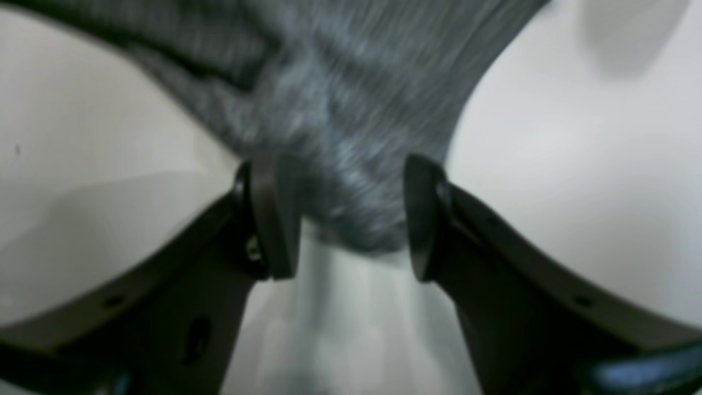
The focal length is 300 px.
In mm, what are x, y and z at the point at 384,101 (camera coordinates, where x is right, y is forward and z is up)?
(15, 143, 46)

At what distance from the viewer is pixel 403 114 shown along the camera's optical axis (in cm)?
14.5

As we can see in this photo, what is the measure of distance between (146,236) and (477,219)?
134mm

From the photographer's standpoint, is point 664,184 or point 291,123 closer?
point 291,123

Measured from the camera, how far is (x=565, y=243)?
18.3 cm

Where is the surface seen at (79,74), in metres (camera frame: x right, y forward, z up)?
(-0.112, 0.122, 0.051)

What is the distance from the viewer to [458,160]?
16.4 cm

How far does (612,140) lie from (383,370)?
0.658ft

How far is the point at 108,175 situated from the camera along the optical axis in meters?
0.13

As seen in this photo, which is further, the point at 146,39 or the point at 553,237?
the point at 553,237

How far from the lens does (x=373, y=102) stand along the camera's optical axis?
0.14 m

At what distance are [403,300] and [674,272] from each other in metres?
0.21

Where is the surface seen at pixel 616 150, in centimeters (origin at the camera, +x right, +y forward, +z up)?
(17.1, 19.2, 3.1)

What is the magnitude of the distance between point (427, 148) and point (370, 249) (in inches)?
2.25

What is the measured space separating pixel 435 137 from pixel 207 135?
0.11 metres

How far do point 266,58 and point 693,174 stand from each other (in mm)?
297

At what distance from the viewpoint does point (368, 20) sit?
14.3 cm

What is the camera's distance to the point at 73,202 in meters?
0.12

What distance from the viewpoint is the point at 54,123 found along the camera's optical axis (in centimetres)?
12.1

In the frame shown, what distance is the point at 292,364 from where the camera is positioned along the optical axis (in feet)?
0.47

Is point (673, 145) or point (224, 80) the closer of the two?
point (224, 80)
